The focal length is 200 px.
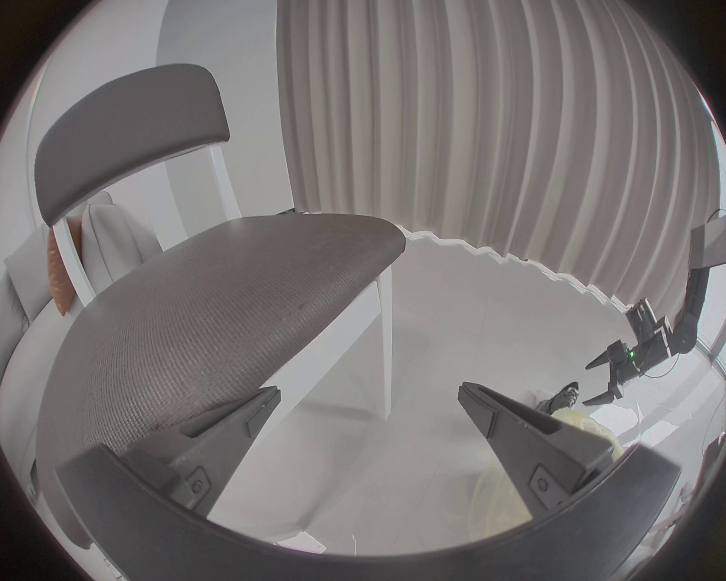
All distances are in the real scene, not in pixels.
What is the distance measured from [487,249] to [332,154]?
4.258 feet

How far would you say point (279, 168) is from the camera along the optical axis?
59.11 inches

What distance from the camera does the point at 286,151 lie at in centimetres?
147.2

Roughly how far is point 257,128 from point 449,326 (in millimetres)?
1931

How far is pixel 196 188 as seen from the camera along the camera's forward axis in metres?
1.015

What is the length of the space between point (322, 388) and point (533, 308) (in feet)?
3.043

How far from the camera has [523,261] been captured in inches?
40.58

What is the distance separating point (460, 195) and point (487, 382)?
1.018 m

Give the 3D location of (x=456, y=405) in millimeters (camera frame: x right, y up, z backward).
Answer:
(254, -313, -453)

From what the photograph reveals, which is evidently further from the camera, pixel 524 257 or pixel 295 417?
pixel 524 257

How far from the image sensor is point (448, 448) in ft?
1.197

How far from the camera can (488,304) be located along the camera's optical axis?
0.759m

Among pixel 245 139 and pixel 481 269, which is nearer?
pixel 481 269

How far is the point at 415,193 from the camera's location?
1133mm

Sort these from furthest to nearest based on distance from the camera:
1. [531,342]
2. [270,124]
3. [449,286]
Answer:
[270,124] → [449,286] → [531,342]

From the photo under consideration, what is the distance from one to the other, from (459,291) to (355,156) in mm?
1117

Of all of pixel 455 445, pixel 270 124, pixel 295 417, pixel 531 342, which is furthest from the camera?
pixel 270 124

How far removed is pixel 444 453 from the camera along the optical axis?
35.7cm

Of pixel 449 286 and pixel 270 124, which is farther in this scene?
pixel 270 124

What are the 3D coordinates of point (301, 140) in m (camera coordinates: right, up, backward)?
(-0.511, 1.250, -1.350)

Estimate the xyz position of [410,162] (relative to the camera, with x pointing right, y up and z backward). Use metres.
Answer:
(0.293, 0.787, -1.052)

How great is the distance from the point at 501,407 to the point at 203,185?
1726 mm

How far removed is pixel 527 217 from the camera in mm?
860
